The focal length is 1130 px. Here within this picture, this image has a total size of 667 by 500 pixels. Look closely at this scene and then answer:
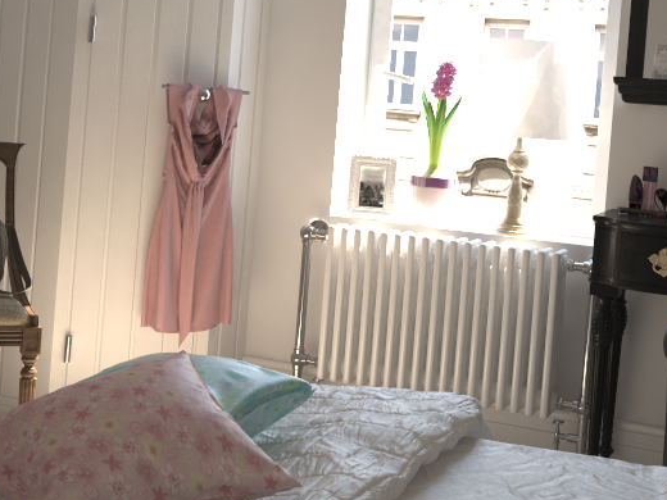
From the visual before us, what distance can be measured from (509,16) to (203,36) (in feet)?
3.56

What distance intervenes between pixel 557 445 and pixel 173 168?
1508 millimetres

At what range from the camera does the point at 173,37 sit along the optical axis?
3.69 m

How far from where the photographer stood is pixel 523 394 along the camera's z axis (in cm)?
366

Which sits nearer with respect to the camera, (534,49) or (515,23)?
(534,49)

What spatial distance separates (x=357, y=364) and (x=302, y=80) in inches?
39.7

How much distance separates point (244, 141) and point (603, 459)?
2153mm

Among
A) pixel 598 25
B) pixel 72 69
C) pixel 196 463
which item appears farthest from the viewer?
pixel 598 25

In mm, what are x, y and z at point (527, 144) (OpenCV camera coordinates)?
(683, -371, 3951)

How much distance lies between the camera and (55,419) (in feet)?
5.25

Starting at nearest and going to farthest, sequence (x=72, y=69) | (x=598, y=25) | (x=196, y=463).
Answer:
(x=196, y=463), (x=72, y=69), (x=598, y=25)

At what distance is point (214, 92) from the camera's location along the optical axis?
3.73 metres

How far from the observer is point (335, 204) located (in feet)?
13.2

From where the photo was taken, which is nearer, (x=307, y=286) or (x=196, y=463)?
(x=196, y=463)

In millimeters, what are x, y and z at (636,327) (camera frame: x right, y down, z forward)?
(960, 243, 3619)

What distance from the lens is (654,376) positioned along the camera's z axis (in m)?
3.61

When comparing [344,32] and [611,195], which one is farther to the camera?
[344,32]

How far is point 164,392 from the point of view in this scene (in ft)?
5.38

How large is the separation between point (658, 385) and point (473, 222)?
2.84 feet

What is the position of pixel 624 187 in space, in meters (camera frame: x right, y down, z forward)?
(0.93, -0.20, 3.59)

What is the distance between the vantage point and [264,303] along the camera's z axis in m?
4.12

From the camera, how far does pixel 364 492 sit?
169 cm

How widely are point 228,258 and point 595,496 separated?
7.03ft
